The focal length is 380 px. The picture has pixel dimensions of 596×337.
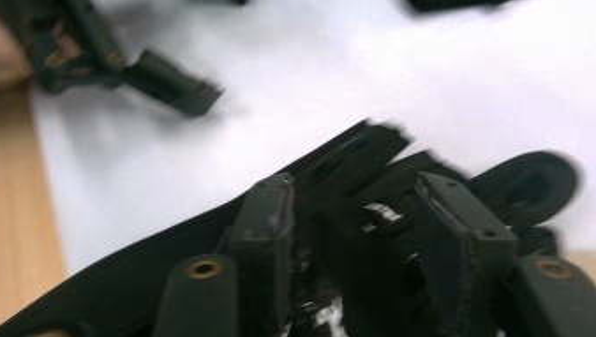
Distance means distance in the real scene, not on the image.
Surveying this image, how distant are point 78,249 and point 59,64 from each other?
80 millimetres

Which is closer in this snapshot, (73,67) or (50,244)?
(73,67)

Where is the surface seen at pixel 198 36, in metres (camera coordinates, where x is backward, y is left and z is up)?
(-0.239, 0.060, 0.080)

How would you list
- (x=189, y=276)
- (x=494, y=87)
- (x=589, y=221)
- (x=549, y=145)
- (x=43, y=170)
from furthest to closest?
(x=43, y=170) > (x=494, y=87) > (x=549, y=145) > (x=589, y=221) > (x=189, y=276)

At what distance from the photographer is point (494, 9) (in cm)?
21.2

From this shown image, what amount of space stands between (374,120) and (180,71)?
0.307 feet

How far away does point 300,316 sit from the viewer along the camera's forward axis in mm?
124

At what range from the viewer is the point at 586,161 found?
15.5cm

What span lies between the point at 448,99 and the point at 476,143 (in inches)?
1.12

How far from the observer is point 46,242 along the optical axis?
0.632ft

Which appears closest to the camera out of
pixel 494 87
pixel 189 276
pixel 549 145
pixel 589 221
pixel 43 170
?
pixel 189 276

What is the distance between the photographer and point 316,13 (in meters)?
0.235

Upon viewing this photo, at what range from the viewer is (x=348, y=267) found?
0.137 metres

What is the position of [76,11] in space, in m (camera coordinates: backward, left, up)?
(-0.167, 0.092, 0.065)

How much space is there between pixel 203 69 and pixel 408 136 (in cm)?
12.2

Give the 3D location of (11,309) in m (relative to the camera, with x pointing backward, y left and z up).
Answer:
(-0.183, 0.133, -0.066)

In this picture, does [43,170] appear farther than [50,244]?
Yes

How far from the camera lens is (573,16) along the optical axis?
199 millimetres

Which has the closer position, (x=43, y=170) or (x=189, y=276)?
(x=189, y=276)

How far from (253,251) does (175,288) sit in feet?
0.050

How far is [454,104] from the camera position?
7.18 inches

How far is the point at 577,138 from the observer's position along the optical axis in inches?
6.34

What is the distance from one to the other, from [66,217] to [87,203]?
11 mm
